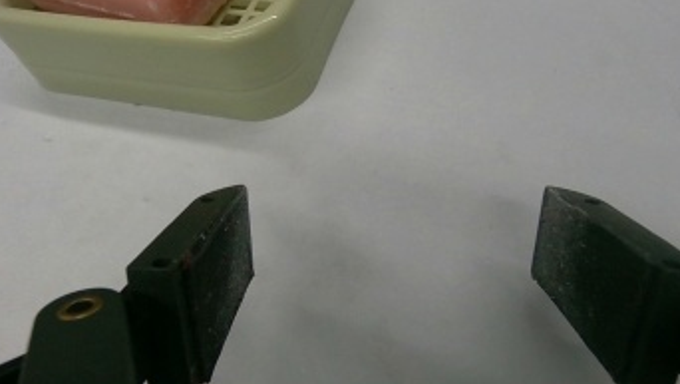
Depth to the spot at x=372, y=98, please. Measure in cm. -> 15
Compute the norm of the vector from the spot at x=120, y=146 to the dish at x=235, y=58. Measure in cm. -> 6
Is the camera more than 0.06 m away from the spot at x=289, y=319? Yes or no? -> yes
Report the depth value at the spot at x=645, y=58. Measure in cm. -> 14
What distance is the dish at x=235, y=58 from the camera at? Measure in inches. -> 5
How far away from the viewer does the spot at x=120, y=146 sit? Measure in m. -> 0.15
